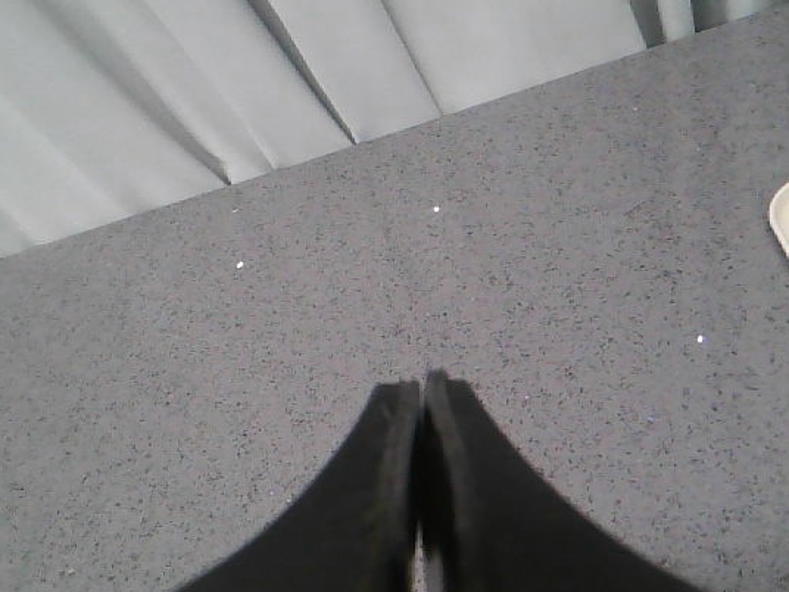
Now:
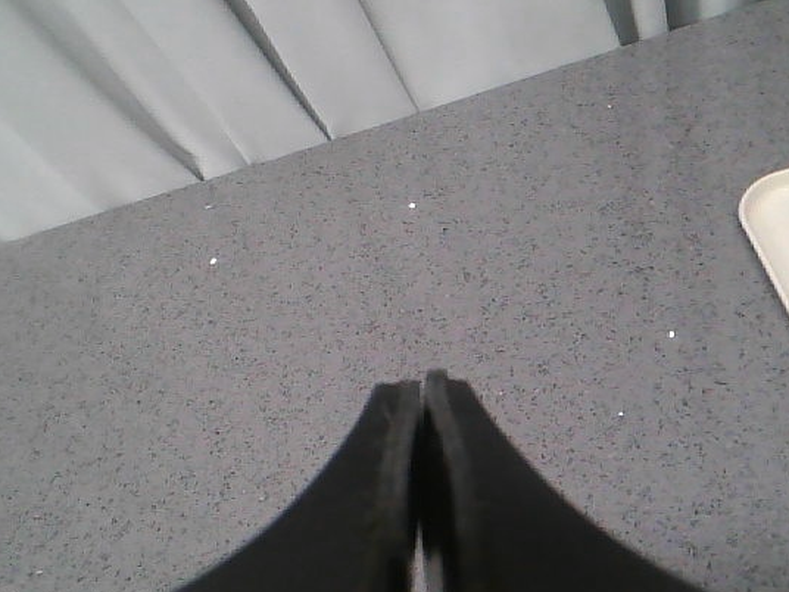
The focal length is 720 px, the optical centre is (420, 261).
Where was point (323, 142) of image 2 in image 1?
[347, 146]
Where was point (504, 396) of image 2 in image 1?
[530, 400]
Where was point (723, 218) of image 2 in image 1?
[753, 221]
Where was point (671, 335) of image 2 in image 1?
[700, 339]
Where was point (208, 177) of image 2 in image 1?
[234, 181]
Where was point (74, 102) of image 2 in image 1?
[104, 108]
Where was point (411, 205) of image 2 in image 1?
[435, 209]
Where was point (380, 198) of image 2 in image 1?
[405, 201]
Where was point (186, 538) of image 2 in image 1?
[214, 539]
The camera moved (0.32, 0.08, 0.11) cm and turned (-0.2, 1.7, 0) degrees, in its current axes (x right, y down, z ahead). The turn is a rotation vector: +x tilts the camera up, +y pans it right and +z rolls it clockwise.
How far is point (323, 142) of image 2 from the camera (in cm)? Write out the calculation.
Match in image 1: (347, 146)
Lens distortion: small
With the camera's turn undone = (347, 146) rotated by (0.2, -1.7, 0) degrees = (325, 143)
Parallax in x = 325 - 323 = 2 px, too small to triangulate
Depth by eye ≈ 69.9 cm
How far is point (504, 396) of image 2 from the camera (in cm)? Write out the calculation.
Match in image 1: (530, 400)
Lens distortion: small
With the camera's turn undone = (530, 400) rotated by (0.2, -1.7, 0) degrees = (508, 397)
Parallax in x = 508 - 504 = 4 px, too small to triangulate
Depth by eye ≈ 46.4 cm
